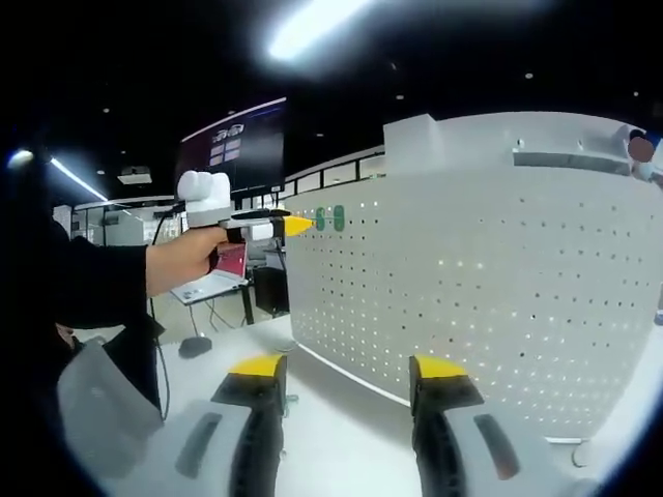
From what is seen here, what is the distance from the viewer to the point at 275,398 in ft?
0.239

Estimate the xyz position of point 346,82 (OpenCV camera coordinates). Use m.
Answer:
(0.022, -1.978, 1.959)

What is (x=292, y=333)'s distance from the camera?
1.772 feet

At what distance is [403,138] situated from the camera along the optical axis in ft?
8.617

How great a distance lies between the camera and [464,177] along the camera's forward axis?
0.222m

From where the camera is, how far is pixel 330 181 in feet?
14.791

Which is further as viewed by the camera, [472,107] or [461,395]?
[472,107]

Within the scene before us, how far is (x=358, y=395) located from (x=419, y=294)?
22.6 centimetres

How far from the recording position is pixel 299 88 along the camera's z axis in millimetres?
2095

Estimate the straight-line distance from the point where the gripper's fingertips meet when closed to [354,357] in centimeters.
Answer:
29.4

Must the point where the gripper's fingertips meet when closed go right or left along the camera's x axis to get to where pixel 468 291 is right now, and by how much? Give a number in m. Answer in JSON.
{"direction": "right", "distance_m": 0.139}

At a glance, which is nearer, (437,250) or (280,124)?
(437,250)

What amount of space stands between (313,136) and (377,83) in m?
1.618

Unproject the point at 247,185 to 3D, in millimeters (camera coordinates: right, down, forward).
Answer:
(-328, -229, 661)

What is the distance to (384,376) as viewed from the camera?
13.24 inches

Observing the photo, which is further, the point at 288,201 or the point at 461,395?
the point at 288,201

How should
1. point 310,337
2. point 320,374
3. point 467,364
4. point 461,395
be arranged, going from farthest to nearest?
point 310,337 → point 320,374 → point 467,364 → point 461,395

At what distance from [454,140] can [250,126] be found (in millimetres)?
2588

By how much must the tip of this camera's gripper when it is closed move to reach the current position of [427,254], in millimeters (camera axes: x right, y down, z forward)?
(96, -55, 143)

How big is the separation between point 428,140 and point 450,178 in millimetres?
2708

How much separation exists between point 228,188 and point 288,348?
41.4 centimetres

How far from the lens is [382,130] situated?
9.650ft

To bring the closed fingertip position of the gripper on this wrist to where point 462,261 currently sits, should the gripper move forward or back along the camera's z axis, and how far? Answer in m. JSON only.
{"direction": "forward", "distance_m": 0.109}

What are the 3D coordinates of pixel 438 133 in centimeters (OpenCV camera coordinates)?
(124.9, -160.6, 240.2)

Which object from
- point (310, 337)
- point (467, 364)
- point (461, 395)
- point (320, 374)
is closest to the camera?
point (461, 395)

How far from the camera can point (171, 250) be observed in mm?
220

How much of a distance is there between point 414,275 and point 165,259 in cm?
33.5
